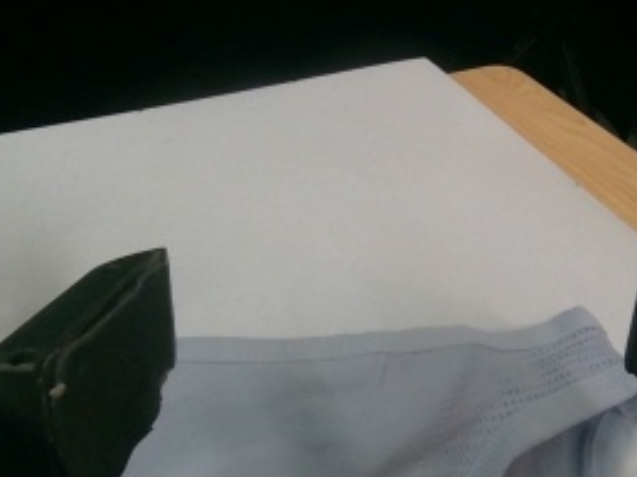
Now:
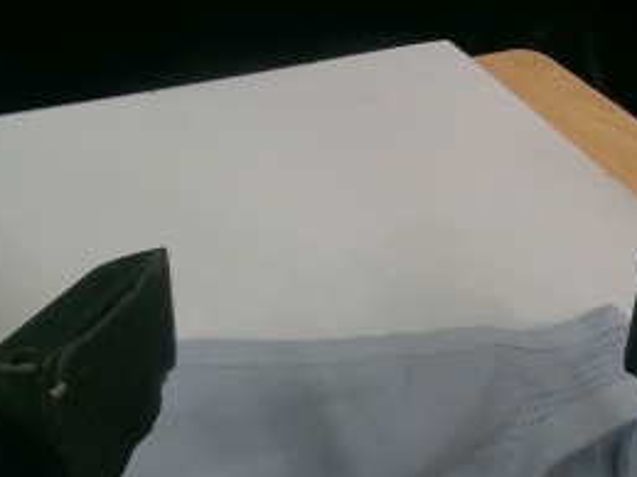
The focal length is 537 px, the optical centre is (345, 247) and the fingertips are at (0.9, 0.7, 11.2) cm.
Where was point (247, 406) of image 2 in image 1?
[232, 398]
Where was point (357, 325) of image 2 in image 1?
[340, 326]
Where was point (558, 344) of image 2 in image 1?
[528, 344]
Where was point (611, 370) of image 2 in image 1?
[577, 368]
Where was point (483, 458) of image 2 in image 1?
[453, 449]
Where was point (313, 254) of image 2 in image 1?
[298, 260]
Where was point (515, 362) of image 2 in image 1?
[487, 360]
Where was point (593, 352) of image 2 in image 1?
[562, 352]
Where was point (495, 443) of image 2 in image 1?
[465, 435]
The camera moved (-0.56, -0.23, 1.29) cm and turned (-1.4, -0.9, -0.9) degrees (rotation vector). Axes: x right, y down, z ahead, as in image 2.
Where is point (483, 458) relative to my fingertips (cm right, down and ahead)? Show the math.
In image 1: (453, 449)
Lens distortion: small
With the camera's turn undone = (453, 449) rotated by (1.4, 0.9, 0.9) degrees = (458, 436)
Parallax in x = 458 − 483 = -25 px
Pixels from centre = 458 − 345 = 113 px
Depth = (focal length × move right − pixels from centre × move ahead) / parallax = (537 × (-0.56) − 113 × 1.29) / (-25) = (-300.72 − 145.77) / (-25) = -446.49 / (-25) = 17.9 cm
Right of the camera = (x − centre x) × depth / focal length = (483 − 345) × 17.9 / 537 = 4.6 cm
Down from the camera = (y − centre y) × depth / focal length = (458 − 247) × 17.9 / 537 = 7.0 cm
From the fingertips = (right, down, depth) − fingertips = (4.6, 7.0, 17.9) − (0.9, 0.7, 11.2) = (3.7, 6.3, 6.7) cm
Between the fingers? no
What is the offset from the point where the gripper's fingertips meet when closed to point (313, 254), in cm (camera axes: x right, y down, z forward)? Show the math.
In image 1: (298, 260)
Lens distortion: small
With the camera's turn undone = (298, 260) rotated by (1.4, 0.9, 0.9) degrees = (306, 246)
Parallax in y = 246 − 254 = -8 px, too small to triangulate
Estimated depth ≈ 28.1 cm
Right of the camera = (x − centre x) × depth / focal length = (313 − 345) × 28.1 / 537 = -1.7 cm
Down from the camera = (y − centre y) × depth / focal length = (254 − 247) × 28.1 / 537 = 0.4 cm
From the fingertips = (right, down, depth) − fingertips = (-1.7, 0.4, 28.1) − (0.9, 0.7, 11.2) = (-2.6, -0.3, 16.9) cm
Between the fingers? no
